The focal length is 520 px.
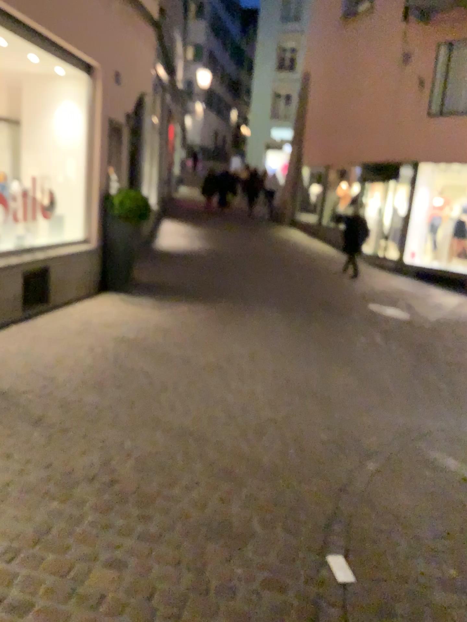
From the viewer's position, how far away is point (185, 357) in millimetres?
4930

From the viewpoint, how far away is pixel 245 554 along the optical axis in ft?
7.05

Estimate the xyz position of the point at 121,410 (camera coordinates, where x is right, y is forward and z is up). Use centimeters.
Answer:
(-73, 342, -70)

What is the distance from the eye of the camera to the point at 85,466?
261cm

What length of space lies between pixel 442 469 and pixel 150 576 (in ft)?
7.65

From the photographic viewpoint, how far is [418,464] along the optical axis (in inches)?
139

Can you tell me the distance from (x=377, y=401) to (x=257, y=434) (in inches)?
73.0

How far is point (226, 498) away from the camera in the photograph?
101 inches

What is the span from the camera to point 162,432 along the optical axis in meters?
3.22

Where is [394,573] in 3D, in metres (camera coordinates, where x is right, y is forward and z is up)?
(0.67, 2.17, -1.12)

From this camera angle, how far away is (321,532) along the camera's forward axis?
2426 millimetres

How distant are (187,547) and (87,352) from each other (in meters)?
2.65

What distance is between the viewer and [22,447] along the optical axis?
8.83ft

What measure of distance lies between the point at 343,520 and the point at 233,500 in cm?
55

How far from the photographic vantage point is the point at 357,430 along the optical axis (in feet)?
13.2

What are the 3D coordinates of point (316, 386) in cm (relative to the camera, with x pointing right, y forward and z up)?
(78, 489, -77)

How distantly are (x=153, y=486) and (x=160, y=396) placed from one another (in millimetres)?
1322
